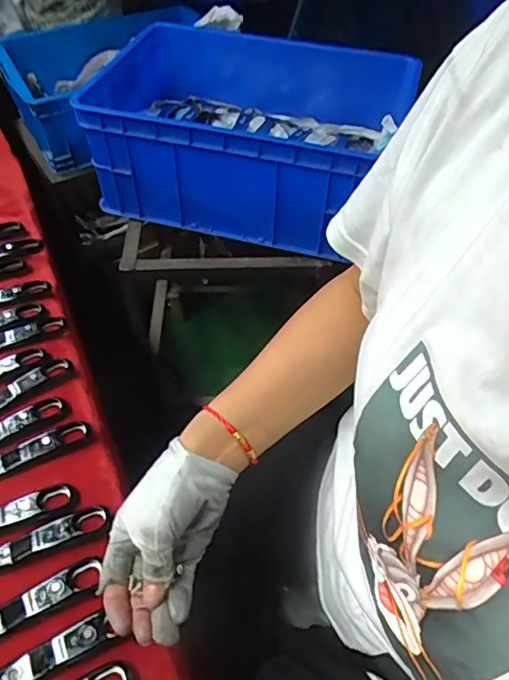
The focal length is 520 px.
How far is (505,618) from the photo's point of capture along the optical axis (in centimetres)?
22.3

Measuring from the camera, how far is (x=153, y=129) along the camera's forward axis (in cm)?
81.2

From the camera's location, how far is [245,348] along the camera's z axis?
140.1 centimetres

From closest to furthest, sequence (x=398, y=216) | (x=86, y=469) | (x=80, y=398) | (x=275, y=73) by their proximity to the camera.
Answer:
(x=398, y=216) → (x=86, y=469) → (x=80, y=398) → (x=275, y=73)

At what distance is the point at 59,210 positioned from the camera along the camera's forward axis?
131.4 centimetres

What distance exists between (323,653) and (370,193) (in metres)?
0.474

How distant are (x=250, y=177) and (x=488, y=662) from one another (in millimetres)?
723

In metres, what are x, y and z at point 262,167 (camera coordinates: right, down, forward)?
(0.012, -0.265, 0.808)

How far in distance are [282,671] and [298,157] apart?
65.9cm

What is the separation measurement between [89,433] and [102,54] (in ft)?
3.490

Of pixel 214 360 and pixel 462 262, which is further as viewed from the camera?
pixel 214 360

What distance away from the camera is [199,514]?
396 millimetres

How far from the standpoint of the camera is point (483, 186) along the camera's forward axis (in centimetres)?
24.3

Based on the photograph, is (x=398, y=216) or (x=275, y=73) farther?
(x=275, y=73)

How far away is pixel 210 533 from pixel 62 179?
0.971 m

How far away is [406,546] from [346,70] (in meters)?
1.001

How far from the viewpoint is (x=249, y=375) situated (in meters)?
0.438

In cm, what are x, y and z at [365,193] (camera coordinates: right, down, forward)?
(8.2, -10.7, 38.3)

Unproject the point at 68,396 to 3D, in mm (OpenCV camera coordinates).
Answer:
(-209, 64, 589)

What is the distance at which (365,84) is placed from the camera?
1033 millimetres

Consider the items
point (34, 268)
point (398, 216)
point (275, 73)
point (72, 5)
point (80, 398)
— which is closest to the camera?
point (398, 216)

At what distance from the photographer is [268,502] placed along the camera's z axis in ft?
2.249

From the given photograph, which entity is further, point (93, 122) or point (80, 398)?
point (93, 122)
